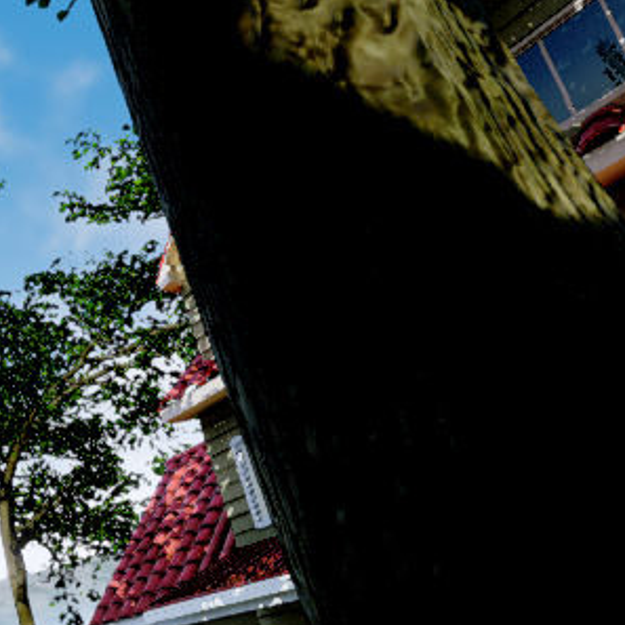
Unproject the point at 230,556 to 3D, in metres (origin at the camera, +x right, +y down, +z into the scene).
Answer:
(-1.22, 3.54, 9.20)

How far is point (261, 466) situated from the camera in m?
0.98

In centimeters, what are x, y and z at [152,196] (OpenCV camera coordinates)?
(-822, -548, 3370)

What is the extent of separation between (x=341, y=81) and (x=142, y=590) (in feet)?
43.0

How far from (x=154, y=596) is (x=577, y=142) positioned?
9.82 metres

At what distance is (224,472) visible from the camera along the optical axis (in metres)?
10.0

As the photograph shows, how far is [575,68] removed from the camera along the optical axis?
25.2ft

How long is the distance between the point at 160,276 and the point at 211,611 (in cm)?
542

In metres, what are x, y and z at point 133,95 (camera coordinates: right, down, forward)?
(-0.33, -0.38, 1.25)

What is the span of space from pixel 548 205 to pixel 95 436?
2527 cm

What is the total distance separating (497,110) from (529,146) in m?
0.06

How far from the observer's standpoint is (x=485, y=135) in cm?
93

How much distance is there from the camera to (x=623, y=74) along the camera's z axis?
24.3 ft

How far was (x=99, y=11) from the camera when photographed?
1357 mm

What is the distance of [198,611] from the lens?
24.2 feet

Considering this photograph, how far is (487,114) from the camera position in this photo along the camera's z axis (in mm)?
975

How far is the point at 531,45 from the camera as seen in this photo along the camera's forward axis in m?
7.94
